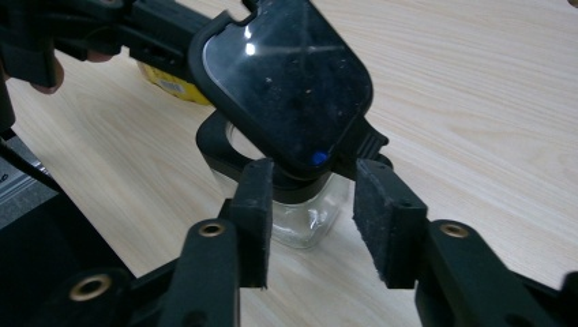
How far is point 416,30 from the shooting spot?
339 mm

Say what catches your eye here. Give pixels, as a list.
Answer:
- small glass jar (307, 221)

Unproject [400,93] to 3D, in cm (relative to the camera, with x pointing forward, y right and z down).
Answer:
(28.0, 10.6, -6.6)

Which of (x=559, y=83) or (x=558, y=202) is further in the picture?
(x=559, y=83)

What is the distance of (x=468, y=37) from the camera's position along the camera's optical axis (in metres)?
0.323

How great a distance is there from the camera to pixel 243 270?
0.238 feet

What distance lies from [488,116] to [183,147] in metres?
0.268

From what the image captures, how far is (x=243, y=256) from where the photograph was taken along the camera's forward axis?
7.2 cm

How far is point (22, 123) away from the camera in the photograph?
31.1 cm

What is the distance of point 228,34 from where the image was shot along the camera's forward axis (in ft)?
0.364

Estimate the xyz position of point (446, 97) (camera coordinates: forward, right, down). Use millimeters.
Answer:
(271, 145, -61)

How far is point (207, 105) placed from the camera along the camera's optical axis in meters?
0.298

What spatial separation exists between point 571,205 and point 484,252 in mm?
205

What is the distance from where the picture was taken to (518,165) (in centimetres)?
22.2

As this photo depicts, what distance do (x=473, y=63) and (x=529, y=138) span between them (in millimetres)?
101

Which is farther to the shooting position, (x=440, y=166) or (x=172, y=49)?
(x=440, y=166)

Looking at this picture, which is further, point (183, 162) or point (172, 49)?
point (183, 162)

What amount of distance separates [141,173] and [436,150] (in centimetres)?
24.7
